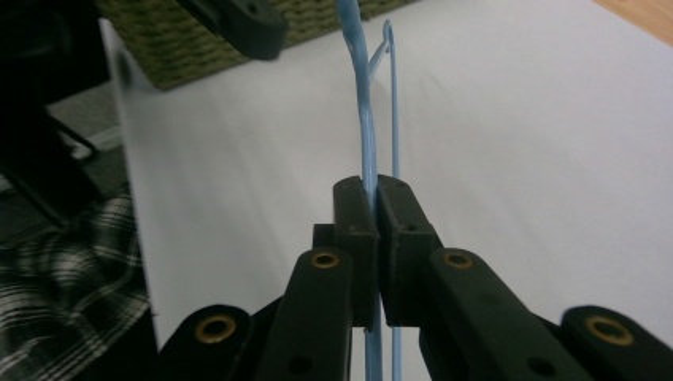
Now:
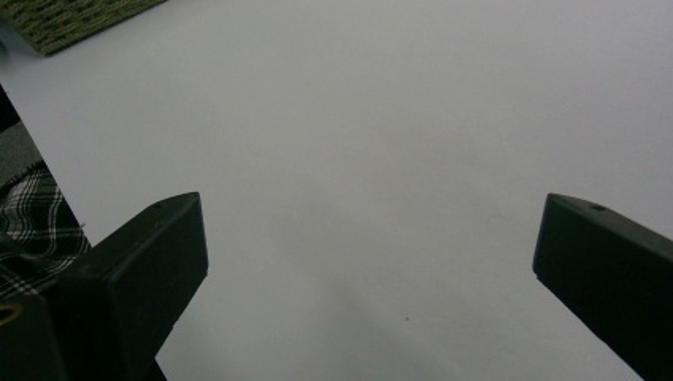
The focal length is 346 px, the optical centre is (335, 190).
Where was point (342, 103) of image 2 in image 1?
hidden
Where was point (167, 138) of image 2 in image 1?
[249, 236]
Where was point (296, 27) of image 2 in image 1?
[407, 129]
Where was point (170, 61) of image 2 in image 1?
[271, 134]
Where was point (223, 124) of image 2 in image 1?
[305, 238]
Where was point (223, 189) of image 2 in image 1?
hidden
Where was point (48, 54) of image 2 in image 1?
[164, 90]
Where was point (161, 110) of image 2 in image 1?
[250, 196]
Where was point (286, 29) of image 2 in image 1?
[396, 128]
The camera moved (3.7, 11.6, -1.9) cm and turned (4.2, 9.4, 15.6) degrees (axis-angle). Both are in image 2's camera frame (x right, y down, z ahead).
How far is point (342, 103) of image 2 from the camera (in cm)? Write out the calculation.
In image 1: hidden, so can't triangulate
Estimated depth ≈ 26.8 cm
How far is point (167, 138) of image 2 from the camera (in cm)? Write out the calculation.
In image 1: (249, 236)
Lens distortion: small
Corrected for the turn = (249, 236) rotated by (-4.2, -9.4, -15.6) degrees = (205, 296)
Shift in y = 296 − 138 = 158 px
Pixels from centre = 296 − 190 = 106 px
Depth = (focal length × move down − pixels from centre × move ahead) / shift = (346 × 11.6 − 106 × (-1.9)) / 158 = (4013.6 − (-201.4)) / 158 = 4215 / 158 = 26.7 cm
